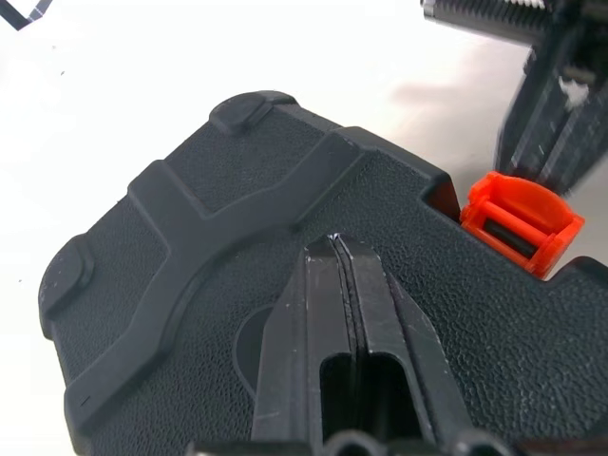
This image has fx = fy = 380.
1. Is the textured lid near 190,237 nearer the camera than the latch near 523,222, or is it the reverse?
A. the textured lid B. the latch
B. the latch
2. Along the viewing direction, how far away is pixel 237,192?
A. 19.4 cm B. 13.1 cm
B. 13.1 cm
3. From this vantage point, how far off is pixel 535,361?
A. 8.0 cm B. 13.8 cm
A. 8.0 cm
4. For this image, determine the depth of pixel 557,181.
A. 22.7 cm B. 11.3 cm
B. 11.3 cm
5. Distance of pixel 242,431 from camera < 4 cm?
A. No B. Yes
A. No
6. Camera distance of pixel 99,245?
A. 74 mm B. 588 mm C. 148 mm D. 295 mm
C. 148 mm
